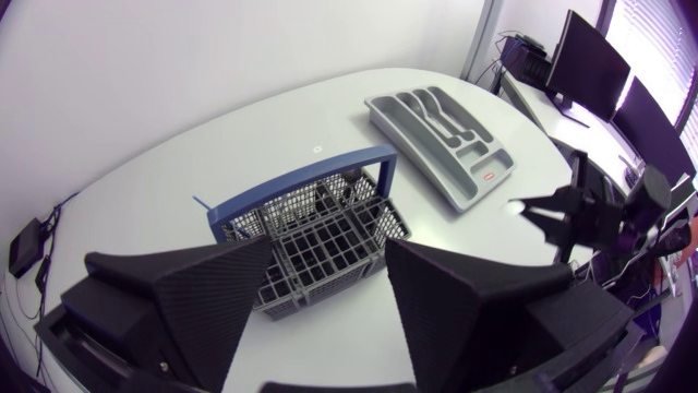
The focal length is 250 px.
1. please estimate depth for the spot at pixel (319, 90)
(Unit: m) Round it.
0.72 m
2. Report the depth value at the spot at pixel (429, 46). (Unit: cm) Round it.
96 cm
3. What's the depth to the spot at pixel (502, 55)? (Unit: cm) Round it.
109 cm
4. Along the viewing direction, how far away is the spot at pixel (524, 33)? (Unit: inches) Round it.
50 in
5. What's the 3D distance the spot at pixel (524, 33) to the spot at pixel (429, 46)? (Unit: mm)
1219 mm
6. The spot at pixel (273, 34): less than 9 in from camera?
nope
